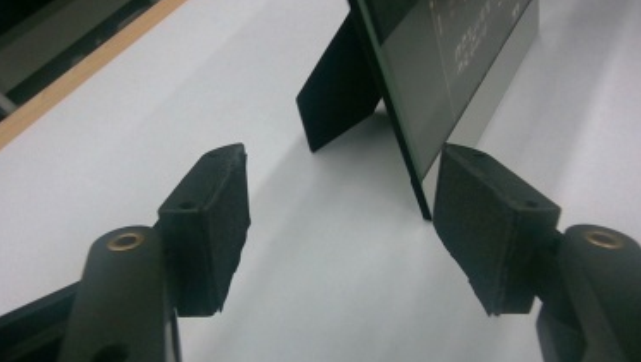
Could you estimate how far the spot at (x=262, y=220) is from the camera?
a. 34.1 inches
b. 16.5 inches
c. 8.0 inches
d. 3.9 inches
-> c. 8.0 inches
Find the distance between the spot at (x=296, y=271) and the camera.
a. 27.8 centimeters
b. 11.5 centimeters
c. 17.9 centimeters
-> c. 17.9 centimeters
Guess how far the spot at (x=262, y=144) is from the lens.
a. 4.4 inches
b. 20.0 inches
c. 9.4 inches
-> c. 9.4 inches
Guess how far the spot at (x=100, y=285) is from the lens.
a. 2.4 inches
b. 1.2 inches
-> a. 2.4 inches
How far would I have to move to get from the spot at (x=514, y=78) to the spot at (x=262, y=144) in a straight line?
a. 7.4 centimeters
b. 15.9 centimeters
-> b. 15.9 centimeters
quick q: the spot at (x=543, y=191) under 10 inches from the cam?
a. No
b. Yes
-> b. Yes
